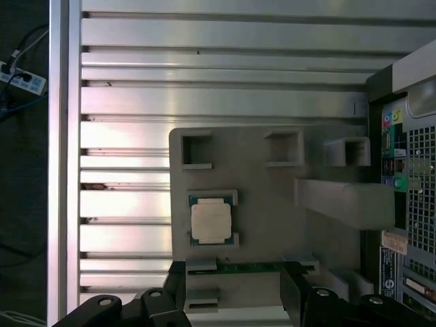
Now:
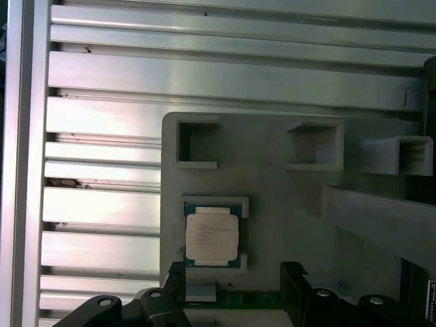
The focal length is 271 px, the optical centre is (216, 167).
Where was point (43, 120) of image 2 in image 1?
[78, 139]
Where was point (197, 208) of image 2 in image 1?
[198, 200]
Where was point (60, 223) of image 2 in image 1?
[92, 218]
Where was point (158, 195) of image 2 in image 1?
[168, 192]
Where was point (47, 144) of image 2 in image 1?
[81, 157]
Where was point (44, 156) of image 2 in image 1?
[79, 166]
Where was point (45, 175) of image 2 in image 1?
[81, 181]
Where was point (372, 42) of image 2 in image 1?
[326, 67]
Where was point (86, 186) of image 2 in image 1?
[112, 188]
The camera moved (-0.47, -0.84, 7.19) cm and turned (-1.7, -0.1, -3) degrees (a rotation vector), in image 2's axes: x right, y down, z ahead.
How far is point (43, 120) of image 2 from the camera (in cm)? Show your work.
Same point in image 1: (78, 139)
Lens distortion: small
Corrected for the turn = (78, 139) rotated by (1.7, 0.1, 3) degrees = (80, 124)
Parallax in x = 80 - 43 = 37 px
Pixels from centre = 80 - 216 = -136 px
Depth = (focal length * move right - pixels from centre * move ahead) / parallax = (271 * (-0.47) - (-136) * 7.19) / 37 = (-127.37 - (-977.84)) / 37 = 850.47 / 37 = 23.0 cm
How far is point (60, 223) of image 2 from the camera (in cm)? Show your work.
Same point in image 1: (92, 218)
Lens distortion: small
Corrected for the turn = (92, 218) rotated by (1.7, 0.1, 3) degrees = (91, 203)
Parallax in x = 91 - 60 = 31 px
Pixels from centre = 91 - 216 = -125 px
Depth = (focal length * move right - pixels from centre * move ahead) / parallax = (271 * (-0.47) - (-125) * 7.19) / 31 = (-127.37 - (-898.75)) / 31 = 771.38 / 31 = 24.9 cm
